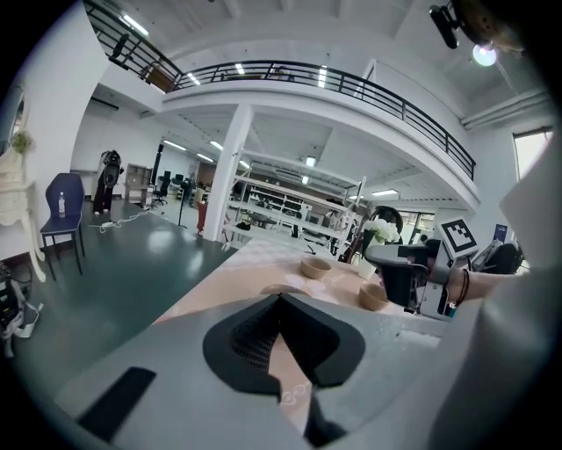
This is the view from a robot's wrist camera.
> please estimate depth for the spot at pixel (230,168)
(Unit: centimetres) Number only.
191.5
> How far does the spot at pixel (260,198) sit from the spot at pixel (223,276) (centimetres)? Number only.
669.4
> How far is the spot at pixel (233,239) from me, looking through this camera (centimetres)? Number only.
276.8
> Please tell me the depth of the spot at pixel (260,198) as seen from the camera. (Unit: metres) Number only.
6.765
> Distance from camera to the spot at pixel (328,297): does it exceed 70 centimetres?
No.
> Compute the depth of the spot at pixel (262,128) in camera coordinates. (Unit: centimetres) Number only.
282.7
